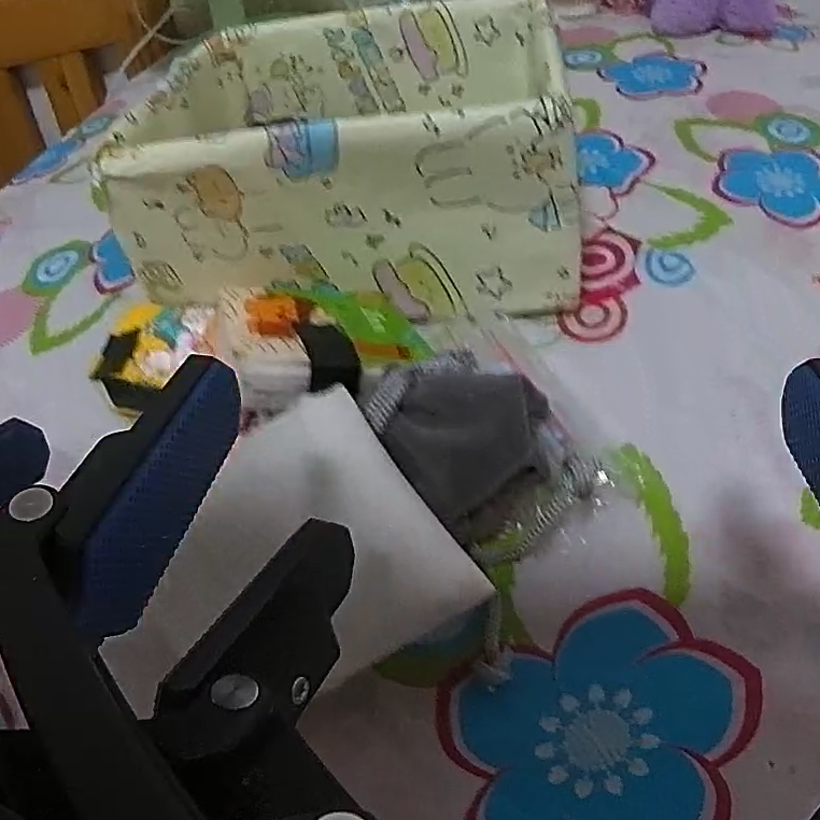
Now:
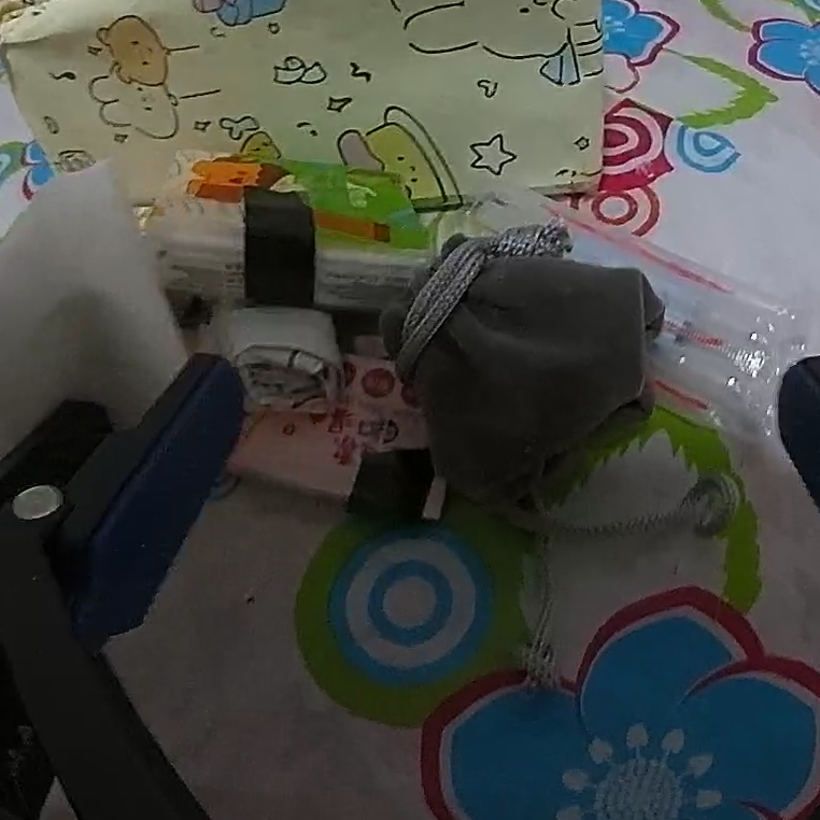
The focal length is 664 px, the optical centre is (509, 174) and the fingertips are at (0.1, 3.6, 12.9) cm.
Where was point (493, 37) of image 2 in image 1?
[493, 194]
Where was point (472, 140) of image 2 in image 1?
[478, 271]
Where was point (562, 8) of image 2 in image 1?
[545, 175]
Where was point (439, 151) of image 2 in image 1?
[452, 279]
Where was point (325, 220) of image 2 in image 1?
[362, 347]
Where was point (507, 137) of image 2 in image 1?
[504, 269]
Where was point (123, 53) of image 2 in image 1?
[205, 192]
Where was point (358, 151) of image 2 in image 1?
[389, 277]
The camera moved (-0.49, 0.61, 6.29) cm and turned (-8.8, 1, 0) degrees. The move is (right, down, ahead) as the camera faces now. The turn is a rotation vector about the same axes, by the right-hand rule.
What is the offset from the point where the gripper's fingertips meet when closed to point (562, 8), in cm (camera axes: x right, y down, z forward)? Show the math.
Same point in image 1: (545, 175)
Lens distortion: small
Without the rotation = (545, 175) rotated by (8.8, -1, 0) degrees = (534, 72)
Parallax in y = 72 - 8 = 64 px
Pixels from centre = 72 - 174 = -102 px
Depth = (focal length · move down - pixels from centre · move ahead) / parallax = (664 · 0.61 - (-102) · 6.29) / 64 = (405.04 - (-641.58)) / 64 = 1046.62 / 64 = 16.4 cm
Right of the camera = (x - centre x) · depth / focal length = (562 - 509) · 16.4 / 664 = 1.3 cm
Down from the camera = (y - centre y) · depth / focal length = (8 - 174) · 16.4 / 664 = -4.1 cm
From the fingertips = (right, down, depth) - fingertips = (1.3, -4.1, 16.4) - (0.1, 3.6, 12.9) = (1.2, -7.7, 3.5) cm
Between the fingers? no
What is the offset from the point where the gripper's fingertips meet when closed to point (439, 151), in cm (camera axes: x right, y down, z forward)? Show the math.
Same point in image 1: (452, 279)
Lens distortion: too large to triangulate
Depth ≈ 20.1 cm
Right of the camera = (x - centre x) · depth / focal length = (439 - 509) · 20.1 / 664 = -2.1 cm
Down from the camera = (y - centre y) · depth / focal length = (151 - 174) · 20.1 / 664 = -0.7 cm
From the fingertips = (right, down, depth) - fingertips = (-2.1, -0.7, 20.1) - (0.1, 3.6, 12.9) = (-2.2, -4.3, 7.2) cm
Between the fingers? no
